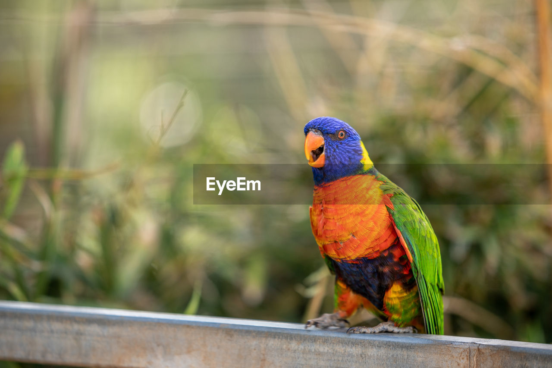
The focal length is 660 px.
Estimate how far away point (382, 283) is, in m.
0.507
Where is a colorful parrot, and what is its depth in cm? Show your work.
Pixel: (371, 238)
Endpoints: (318, 119), (412, 331)
Apparent span = sqrt((412 - 318)**2 + (331 - 119)**2) = 232 px
Actual span ~ 17.5 cm
Distance = focal length * actual span / apparent span = 660 * 17.5 / 232 = 49.8 cm
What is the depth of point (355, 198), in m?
0.486
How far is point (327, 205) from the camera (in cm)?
49.4
